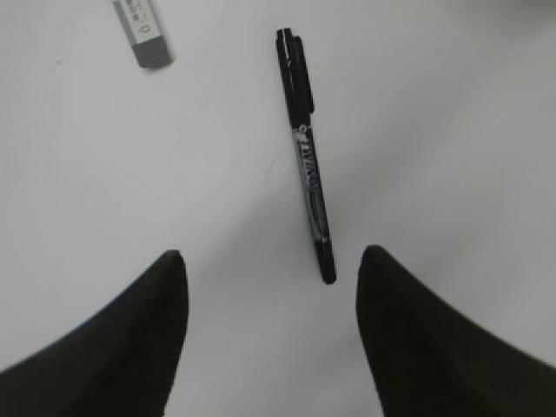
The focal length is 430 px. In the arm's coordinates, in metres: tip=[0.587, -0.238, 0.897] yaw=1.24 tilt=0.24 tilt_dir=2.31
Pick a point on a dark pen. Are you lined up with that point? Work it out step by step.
Dark pen: at (298, 93)
Where the gripper would land: (246, 191)
Error right in the image ≈ 0.026 m
Error up in the image ≈ 0.052 m
Image right, in the arm's axes = (cos(yaw), sin(yaw)) = (cos(1.24), sin(1.24)) = (0.325, 0.946)
Image up, in the arm's axes = (-sin(yaw), cos(yaw)) = (-0.946, 0.325)
Move = error right × image right + error up × image up = 0.026 × (0.325, 0.946) + 0.052 × (-0.946, 0.325) = (-0.041, 0.041) m
Target = tip + move = (0.587, -0.238) + (-0.041, 0.041) = (0.546, -0.197) m
Length of the move = √((-0.041)² + 0.041²) = 0.058 m
Lined up (within 0.02 m)? 0.058 ≥ 0.02, so no
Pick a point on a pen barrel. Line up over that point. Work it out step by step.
Pen barrel: at (304, 142)
Where the gripper would land: (246, 191)
Error right in the image ≈ 0.030 m
Error up in the image ≈ 0.027 m
Image right, in the arm's axes = (cos(yaw), sin(yaw)) = (cos(1.24), sin(1.24)) = (0.325, 0.946)
Image up, in the arm's axes = (-sin(yaw), cos(yaw)) = (-0.946, 0.325)
Move = error right × image right + error up × image up = 0.030 × (0.325, 0.946) + 0.027 × (-0.946, 0.325) = (-0.016, 0.037) m
Target = tip + move = (0.587, -0.238) + (-0.016, 0.037) = (0.571, -0.201) m
Length of the move = √((-0.016)² + 0.037²) = 0.040 m
Lined up before moving (within 0.02 m)? 0.040 ≥ 0.02, so no
